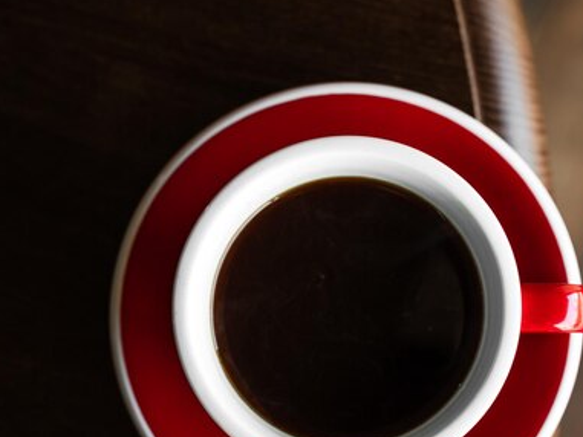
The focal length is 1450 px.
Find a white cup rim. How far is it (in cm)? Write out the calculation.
Position in the image: (341, 167)
Edges: (176, 332), (516, 271)
Size in pixels = sqrt((516 - 176)^2 + (332 - 271)^2) = 345 px
Real size: about 9.7 cm
Distance = focal length * real size / size in pixels = 1450 * 9.7 / 345 = 40.8 cm
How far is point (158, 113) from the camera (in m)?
0.444
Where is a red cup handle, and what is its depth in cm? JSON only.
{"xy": [554, 307], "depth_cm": 41.3}
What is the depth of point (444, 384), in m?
0.434
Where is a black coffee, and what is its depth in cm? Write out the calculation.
Position in the image: (346, 312)
Edges: (233, 379), (462, 242)
Size in pixels = sqrt((462 - 233)^2 + (379 - 242)^2) = 267 px
Real size: about 8.0 cm
Distance = focal length * real size / size in pixels = 1450 * 8.0 / 267 = 43.4 cm
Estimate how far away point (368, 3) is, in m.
0.444
